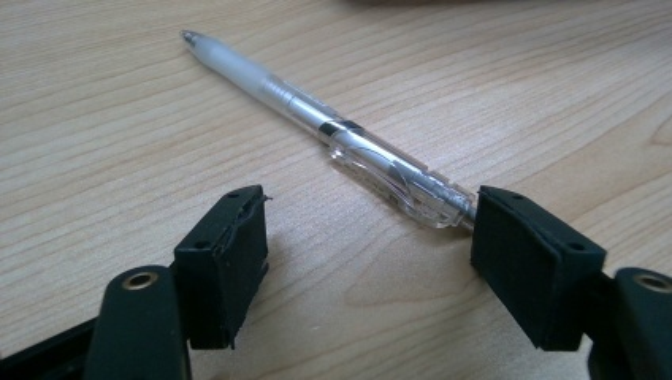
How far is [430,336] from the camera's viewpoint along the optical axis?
9.6 cm

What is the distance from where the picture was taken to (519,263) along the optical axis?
0.240ft

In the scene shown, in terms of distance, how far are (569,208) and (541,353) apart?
51 millimetres

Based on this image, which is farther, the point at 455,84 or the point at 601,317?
the point at 455,84

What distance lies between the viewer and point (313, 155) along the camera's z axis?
0.126 metres

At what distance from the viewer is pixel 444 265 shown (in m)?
0.106

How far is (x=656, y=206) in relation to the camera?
11.6 cm

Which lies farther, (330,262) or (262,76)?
(262,76)

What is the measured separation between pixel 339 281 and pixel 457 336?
0.036 metres

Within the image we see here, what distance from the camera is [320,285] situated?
10.3cm

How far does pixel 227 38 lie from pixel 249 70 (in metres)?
0.033

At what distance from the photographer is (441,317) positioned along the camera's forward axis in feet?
0.322

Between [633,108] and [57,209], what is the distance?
0.717 ft

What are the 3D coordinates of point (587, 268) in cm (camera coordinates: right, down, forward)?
(4.5, 1.4, 6.2)

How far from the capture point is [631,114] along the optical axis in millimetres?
136

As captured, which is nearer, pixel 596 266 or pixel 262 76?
pixel 596 266

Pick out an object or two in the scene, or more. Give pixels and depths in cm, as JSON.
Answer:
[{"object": "pen", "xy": [349, 138], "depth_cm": 12.1}]

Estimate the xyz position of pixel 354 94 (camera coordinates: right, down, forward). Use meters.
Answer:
(0.007, -0.040, 0.142)
